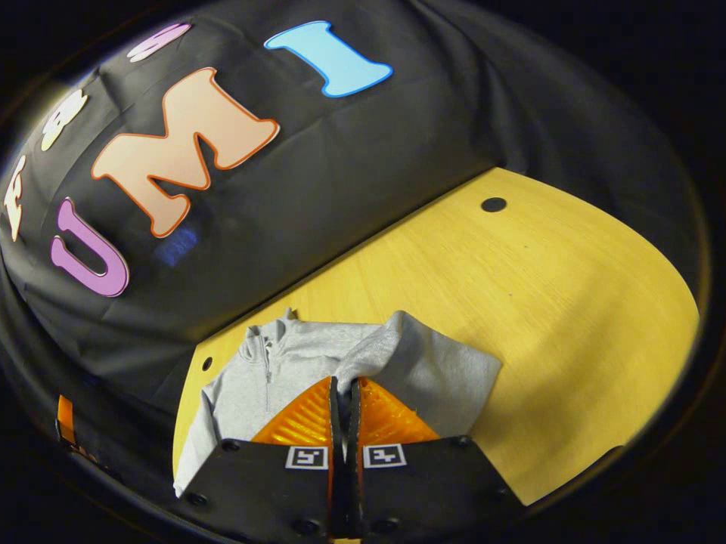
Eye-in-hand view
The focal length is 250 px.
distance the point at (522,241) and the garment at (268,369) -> 52.4 cm
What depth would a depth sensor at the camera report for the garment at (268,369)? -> 40.1 cm
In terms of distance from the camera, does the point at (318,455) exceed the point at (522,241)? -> no
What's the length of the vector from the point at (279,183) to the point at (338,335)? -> 35.7 cm
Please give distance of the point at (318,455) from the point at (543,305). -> 31.7 cm
